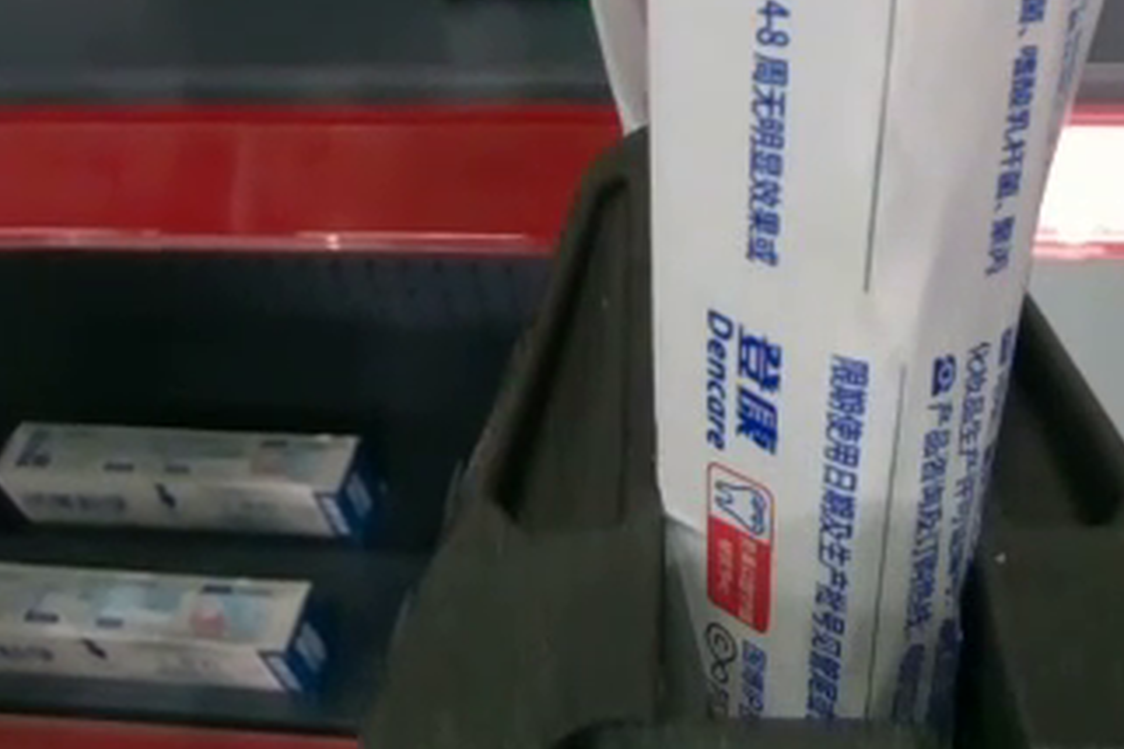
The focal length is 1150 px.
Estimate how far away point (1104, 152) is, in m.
0.306
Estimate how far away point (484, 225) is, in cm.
32.1
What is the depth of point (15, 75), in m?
0.335
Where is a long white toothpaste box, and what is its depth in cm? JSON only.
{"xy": [138, 477], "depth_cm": 68.6}
